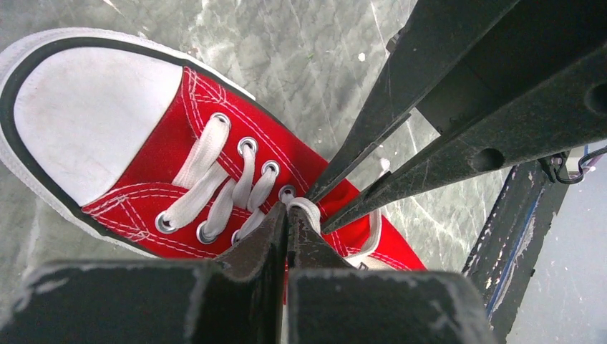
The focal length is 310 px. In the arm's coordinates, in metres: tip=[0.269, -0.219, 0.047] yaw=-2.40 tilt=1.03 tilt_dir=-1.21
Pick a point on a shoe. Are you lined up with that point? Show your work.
Shoe: at (142, 143)
Going straight down, the gripper lands at: (255, 204)
Gap right in the picture ≈ -0.064 m
Gap up in the picture ≈ 0.028 m
Picture right, in the arm's axes = (cos(yaw), sin(yaw)) = (cos(-2.40), sin(-2.40)) = (-0.737, -0.675)
Picture up, in the arm's axes = (-sin(yaw), cos(yaw)) = (0.675, -0.737)
Move = gap right × picture right + gap up × picture up = -0.064 × (-0.737, -0.675) + 0.028 × (0.675, -0.737) = (0.066, 0.023) m
Target = tip + move = (0.269, -0.219) + (0.066, 0.023) = (0.335, -0.196) m
Length of the move = √(0.066² + 0.023²) = 0.070 m
Lined up (within 0.02 m)? 0.070 ≥ 0.02, so no
